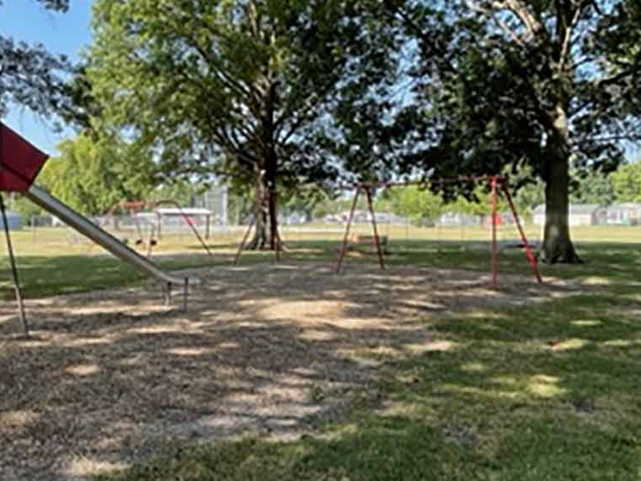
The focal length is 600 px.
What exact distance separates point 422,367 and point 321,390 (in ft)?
4.03

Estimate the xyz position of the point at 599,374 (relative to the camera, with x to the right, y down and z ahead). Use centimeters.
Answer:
(226, 113, 581)

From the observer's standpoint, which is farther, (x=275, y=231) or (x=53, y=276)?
(x=275, y=231)

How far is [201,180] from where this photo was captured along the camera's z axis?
24.4m

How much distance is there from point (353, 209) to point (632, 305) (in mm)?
7953

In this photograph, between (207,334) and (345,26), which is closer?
(207,334)

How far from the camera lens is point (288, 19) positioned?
63.0 ft

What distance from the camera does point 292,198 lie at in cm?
2511

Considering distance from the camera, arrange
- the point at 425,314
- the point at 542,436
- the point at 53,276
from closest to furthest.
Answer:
the point at 542,436, the point at 425,314, the point at 53,276

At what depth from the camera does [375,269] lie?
15490mm

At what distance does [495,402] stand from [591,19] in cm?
1362

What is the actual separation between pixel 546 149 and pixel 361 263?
5.31 meters

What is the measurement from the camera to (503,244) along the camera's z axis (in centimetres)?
2629

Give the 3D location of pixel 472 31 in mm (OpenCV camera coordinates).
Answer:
(3683, -5388, 16529)

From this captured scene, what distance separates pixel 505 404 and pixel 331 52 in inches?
556

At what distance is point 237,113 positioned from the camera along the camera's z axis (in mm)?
22447

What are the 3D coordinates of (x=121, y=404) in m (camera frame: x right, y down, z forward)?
(-1.51, 1.24, 4.35)

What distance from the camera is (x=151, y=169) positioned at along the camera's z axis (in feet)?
75.9

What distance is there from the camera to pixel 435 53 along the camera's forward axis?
16.7 m

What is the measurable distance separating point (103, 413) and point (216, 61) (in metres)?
18.2

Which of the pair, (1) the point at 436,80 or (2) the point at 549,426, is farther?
(1) the point at 436,80

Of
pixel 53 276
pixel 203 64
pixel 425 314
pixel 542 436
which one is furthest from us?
pixel 203 64

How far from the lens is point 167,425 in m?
4.00
